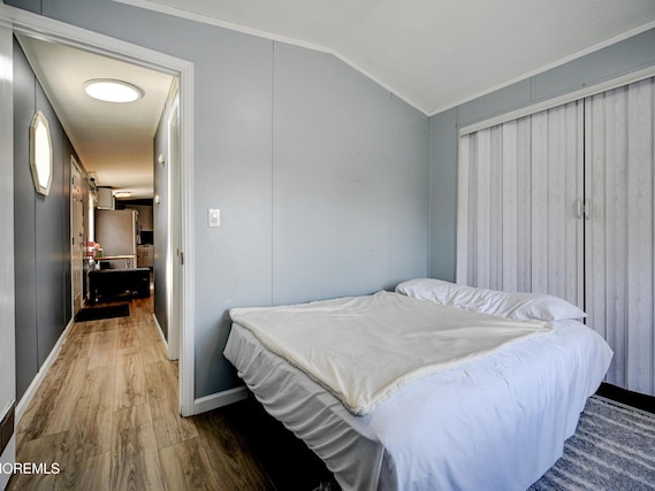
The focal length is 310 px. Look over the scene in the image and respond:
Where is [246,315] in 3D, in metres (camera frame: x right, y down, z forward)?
(-0.53, 0.46, 1.98)

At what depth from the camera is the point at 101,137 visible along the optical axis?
13.0 ft

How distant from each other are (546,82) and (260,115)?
2.28 metres

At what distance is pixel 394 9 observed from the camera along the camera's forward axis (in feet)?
6.92

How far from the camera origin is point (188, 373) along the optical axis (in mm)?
1976

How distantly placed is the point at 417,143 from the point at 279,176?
176cm

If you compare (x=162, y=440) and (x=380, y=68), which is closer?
(x=162, y=440)

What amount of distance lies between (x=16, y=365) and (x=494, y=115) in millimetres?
4104

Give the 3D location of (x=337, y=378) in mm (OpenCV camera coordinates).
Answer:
(35, 512, 1189)

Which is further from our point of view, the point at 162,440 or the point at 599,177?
the point at 599,177

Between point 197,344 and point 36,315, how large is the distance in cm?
140

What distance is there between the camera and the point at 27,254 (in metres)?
2.08

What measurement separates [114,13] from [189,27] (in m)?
0.41

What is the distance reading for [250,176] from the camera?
2.21 metres

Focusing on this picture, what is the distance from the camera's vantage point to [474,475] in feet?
3.47

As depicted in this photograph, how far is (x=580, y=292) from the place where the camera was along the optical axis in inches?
96.2

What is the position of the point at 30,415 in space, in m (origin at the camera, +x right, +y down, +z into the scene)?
(-1.91, 1.09, 1.89)

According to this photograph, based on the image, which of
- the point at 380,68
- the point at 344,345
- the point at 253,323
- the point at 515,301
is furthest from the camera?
the point at 380,68

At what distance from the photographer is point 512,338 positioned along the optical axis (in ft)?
5.28

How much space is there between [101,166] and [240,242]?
15.9 feet

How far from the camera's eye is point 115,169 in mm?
5619

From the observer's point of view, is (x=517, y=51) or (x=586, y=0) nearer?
(x=586, y=0)

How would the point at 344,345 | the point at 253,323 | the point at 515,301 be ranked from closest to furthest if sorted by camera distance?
the point at 344,345, the point at 253,323, the point at 515,301
